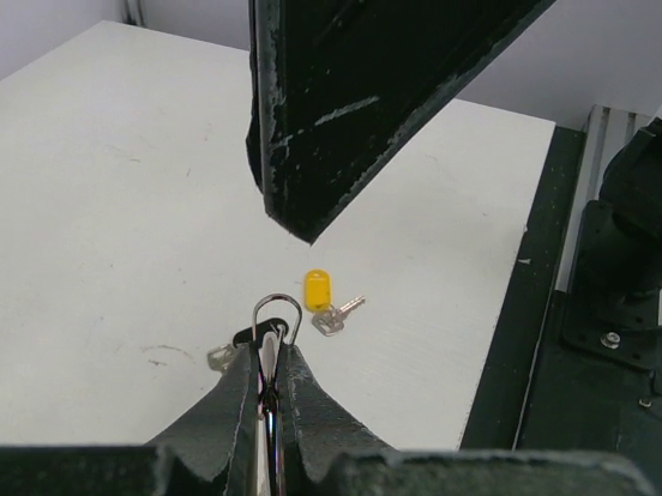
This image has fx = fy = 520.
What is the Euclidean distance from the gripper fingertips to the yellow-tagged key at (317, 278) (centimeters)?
31.6

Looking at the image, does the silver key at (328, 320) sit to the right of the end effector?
yes

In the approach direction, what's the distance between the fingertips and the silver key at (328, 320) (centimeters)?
18.0

